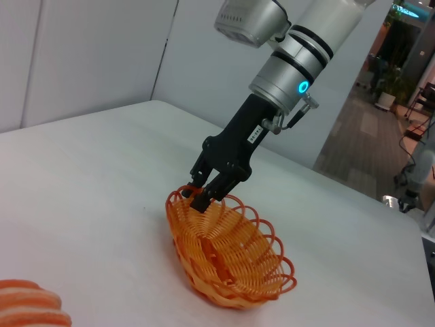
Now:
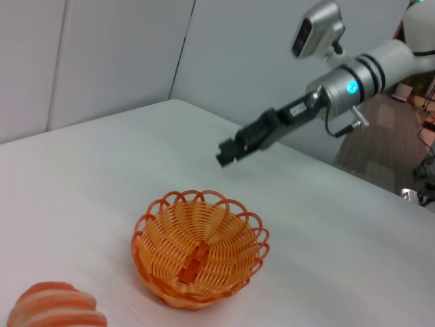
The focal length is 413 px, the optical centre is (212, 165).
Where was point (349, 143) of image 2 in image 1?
[332, 149]
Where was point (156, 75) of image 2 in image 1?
[138, 75]
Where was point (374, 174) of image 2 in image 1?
[356, 180]
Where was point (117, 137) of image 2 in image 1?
[95, 136]
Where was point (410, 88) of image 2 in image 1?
[393, 98]
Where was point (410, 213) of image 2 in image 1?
[388, 218]
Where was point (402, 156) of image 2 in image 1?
[384, 163]
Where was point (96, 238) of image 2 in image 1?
[66, 237]
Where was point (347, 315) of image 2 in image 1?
[322, 318]
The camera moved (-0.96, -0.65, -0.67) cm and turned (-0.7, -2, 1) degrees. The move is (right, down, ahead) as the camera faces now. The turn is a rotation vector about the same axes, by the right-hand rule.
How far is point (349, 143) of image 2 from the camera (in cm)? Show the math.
Match in image 1: (332, 149)
Lens distortion: small
With the camera's turn undone = (332, 149) rotated by (0.7, 2, -1) degrees = (348, 141)
Disparity in y = 141 - 143 = -2 px, too small to triangulate
Depth by eye ≈ 299.5 cm
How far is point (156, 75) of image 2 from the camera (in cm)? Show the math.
Match in image 1: (138, 75)
Lens distortion: small
With the camera's turn undone = (138, 75) rotated by (0.7, 2, -1) degrees = (151, 71)
Disparity in x = 151 - 156 = -5 px, too small to triangulate
Depth by eye ≈ 83.4 cm
